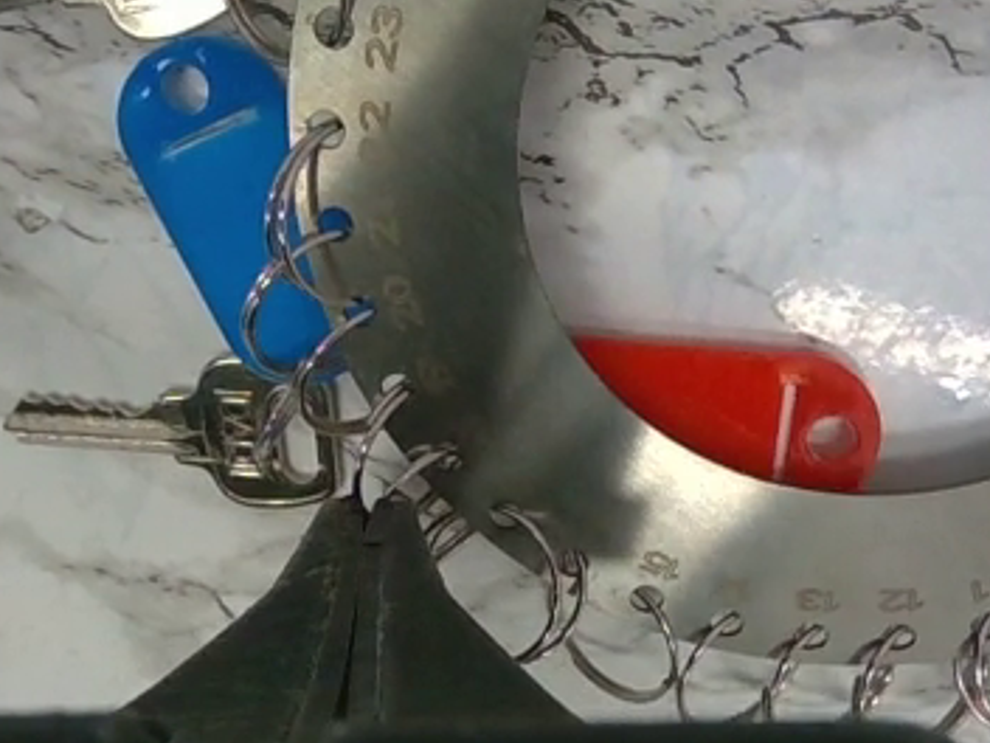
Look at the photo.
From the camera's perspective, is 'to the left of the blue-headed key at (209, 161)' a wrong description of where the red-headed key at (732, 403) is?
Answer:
yes
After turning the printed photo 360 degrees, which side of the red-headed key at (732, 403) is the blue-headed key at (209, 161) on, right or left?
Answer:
left
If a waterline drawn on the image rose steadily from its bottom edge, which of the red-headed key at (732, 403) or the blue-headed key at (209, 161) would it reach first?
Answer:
the red-headed key
